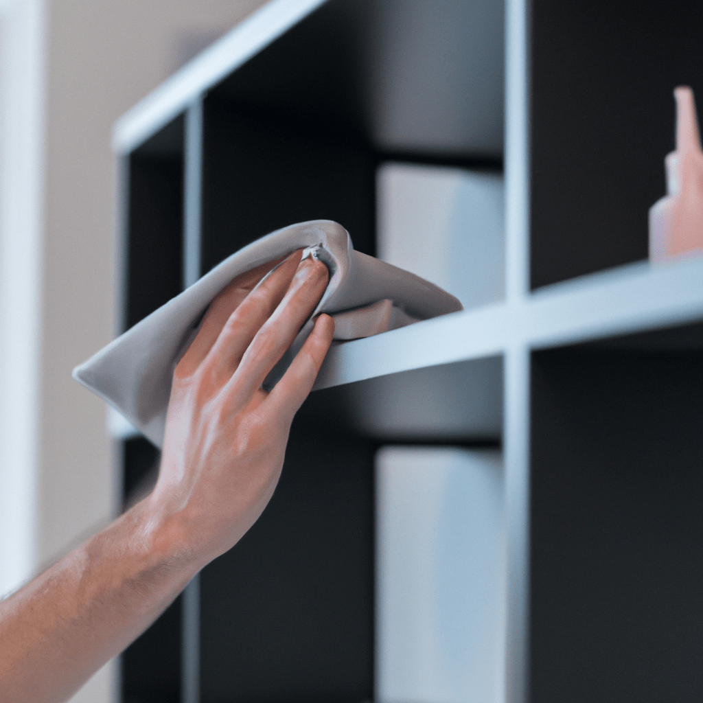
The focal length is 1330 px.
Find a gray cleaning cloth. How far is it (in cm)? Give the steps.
Location: (174, 321)
Endpoints: (79, 380), (405, 270)
Span in the image = sqrt((405 - 79)^2 + (380 - 270)^2) = 344 px
Real span: about 20.0 cm
Depth = focal length * real span / span in the image = 1330 * 20.0 / 344 = 77.3 cm
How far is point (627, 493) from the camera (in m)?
0.643
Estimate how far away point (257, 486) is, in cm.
76.4
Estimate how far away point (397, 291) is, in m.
0.769
